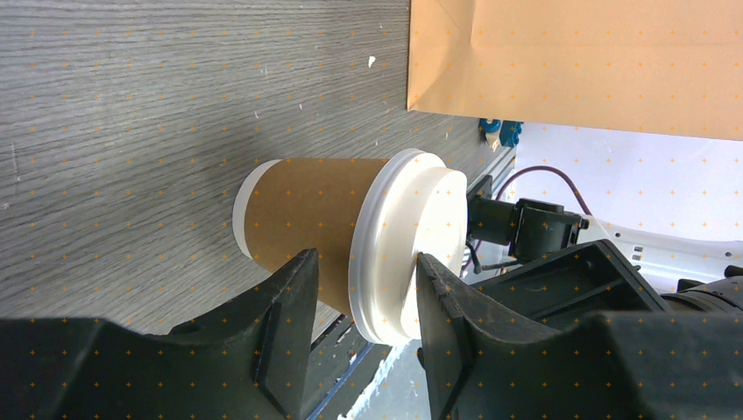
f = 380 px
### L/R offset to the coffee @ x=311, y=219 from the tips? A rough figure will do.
left: 1 inch

